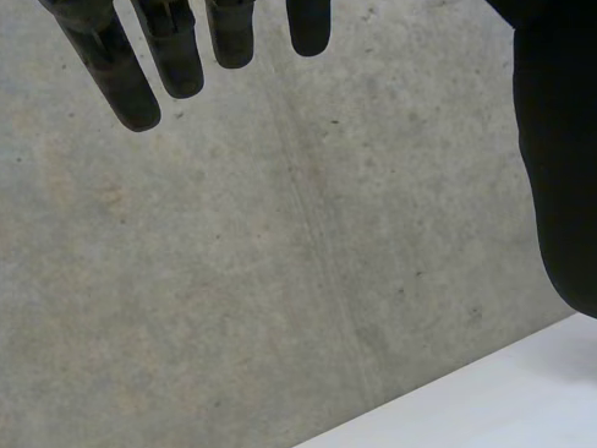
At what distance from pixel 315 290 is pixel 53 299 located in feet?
1.115

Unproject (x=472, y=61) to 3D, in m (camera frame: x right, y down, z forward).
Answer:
(0.284, -0.264, 0.770)

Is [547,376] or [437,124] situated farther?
[437,124]

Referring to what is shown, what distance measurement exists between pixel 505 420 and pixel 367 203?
0.345m

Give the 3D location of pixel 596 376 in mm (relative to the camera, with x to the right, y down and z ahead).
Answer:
(392, 201, 601)

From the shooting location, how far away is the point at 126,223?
2.088 feet

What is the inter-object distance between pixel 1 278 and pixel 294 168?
0.395 meters

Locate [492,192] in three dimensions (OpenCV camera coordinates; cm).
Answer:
(31.9, -5.1, 77.2)

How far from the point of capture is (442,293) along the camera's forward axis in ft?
2.439

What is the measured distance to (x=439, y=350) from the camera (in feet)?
2.426

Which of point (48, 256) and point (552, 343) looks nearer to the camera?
point (48, 256)

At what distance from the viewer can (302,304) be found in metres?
0.689

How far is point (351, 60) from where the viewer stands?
71.9 centimetres

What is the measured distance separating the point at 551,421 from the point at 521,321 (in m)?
0.260

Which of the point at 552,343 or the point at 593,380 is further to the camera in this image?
the point at 552,343

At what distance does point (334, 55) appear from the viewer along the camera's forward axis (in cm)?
71.3

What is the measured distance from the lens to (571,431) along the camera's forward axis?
0.509 m

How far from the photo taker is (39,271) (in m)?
0.610

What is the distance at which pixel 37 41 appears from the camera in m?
0.618

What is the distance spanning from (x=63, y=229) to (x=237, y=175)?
0.758 feet

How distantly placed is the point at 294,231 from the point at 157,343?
237mm
